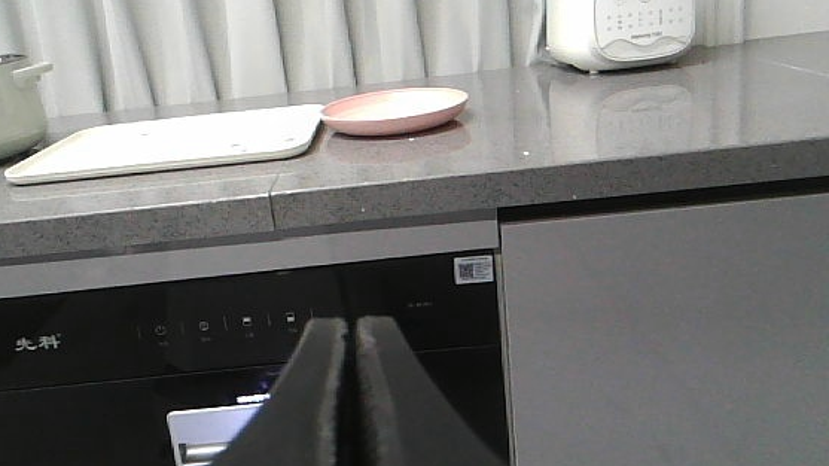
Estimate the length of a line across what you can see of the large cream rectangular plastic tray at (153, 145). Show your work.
Real span ≈ 38.5 cm
Opposite edges: (27, 158), (316, 129)
Span in the image = √((316 - 27)² + (158 - 129)²) = 290 px
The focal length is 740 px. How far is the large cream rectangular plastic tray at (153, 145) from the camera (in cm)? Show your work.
Distance from the camera = focal length · real span / span in the image = 740 · 38.5 / 290 = 98.2 cm
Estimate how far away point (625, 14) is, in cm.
109.8
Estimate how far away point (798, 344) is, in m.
0.787
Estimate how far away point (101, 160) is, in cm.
96.3
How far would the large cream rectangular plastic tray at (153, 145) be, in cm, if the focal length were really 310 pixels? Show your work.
Distance from the camera = focal length · real span / span in the image = 310 · 38.5 / 290 = 41.2 cm
